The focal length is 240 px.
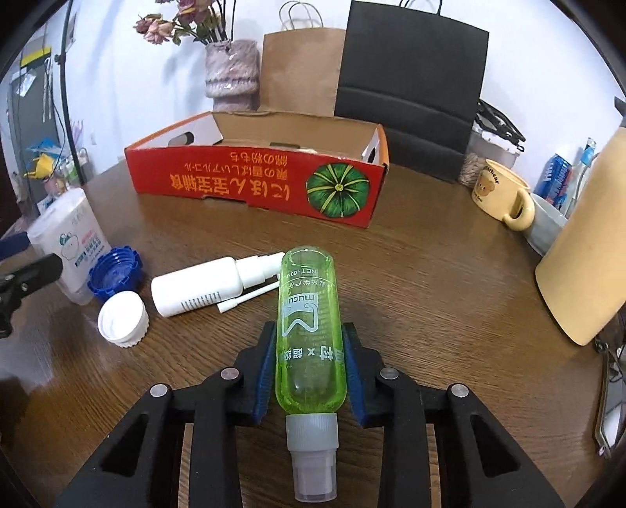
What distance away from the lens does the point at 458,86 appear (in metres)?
0.254

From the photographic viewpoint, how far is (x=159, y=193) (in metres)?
0.260

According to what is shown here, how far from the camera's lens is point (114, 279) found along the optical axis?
0.492 feet

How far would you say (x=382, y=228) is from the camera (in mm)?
237

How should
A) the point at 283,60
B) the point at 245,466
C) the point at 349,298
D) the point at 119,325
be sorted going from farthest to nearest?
the point at 283,60, the point at 349,298, the point at 119,325, the point at 245,466

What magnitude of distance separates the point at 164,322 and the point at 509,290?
315 millimetres

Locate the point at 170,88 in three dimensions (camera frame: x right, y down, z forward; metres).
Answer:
(-0.472, -0.600, 0.545)

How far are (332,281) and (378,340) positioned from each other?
5.9 centimetres

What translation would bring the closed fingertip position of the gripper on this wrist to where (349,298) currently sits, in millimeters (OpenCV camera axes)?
(28, -12, 42)

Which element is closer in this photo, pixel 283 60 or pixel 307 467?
pixel 307 467

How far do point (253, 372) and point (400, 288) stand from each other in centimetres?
14.0

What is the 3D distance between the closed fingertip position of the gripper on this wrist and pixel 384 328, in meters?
0.056

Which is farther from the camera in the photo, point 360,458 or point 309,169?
point 309,169

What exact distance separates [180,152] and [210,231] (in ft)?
0.321

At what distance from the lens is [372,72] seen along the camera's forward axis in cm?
30.4

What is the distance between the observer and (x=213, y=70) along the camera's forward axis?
0.367 m

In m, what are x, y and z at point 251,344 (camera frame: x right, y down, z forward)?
(-0.035, 0.049, 0.139)

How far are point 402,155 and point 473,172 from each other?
14.3 cm

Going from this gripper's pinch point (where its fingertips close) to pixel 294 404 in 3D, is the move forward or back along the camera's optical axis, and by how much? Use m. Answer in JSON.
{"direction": "back", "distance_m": 0.048}

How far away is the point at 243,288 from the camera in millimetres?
154

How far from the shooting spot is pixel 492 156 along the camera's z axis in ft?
1.010

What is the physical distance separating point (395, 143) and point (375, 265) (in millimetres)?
295

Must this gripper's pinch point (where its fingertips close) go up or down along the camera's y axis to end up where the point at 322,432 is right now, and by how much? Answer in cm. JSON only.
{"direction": "down", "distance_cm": 2.5}

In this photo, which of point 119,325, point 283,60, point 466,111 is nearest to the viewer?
point 119,325

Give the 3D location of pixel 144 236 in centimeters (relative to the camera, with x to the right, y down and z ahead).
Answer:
(-16.9, -3.0, 20.4)

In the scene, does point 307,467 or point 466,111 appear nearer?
point 307,467

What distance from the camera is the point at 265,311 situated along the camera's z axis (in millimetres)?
157
